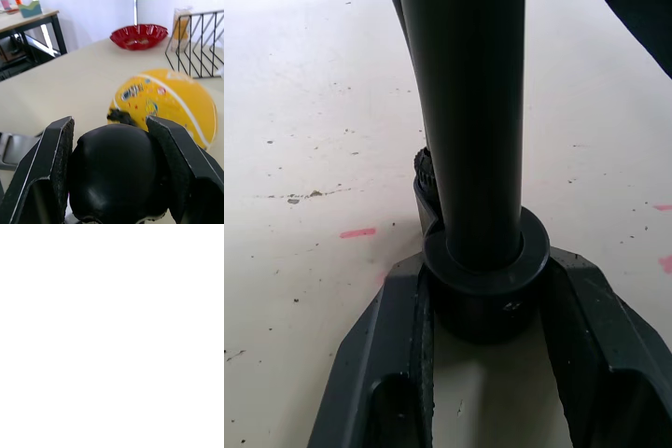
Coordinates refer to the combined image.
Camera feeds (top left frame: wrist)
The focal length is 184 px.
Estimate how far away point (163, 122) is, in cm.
8.0
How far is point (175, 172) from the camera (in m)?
0.067
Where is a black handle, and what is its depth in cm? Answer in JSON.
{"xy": [114, 179], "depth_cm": 6.7}
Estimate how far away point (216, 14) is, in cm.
49.8
